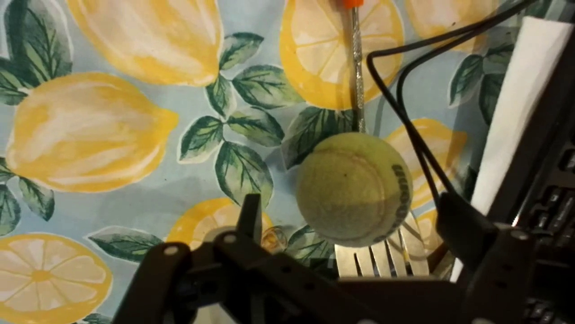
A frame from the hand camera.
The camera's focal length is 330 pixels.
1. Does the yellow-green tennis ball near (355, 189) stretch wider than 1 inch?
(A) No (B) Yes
(B)
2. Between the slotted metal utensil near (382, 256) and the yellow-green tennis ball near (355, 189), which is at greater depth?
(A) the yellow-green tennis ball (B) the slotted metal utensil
(B)
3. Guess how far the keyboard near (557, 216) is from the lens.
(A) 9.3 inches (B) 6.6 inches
(A)
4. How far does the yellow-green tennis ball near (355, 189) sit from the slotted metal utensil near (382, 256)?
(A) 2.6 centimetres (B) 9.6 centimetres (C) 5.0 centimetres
(B)
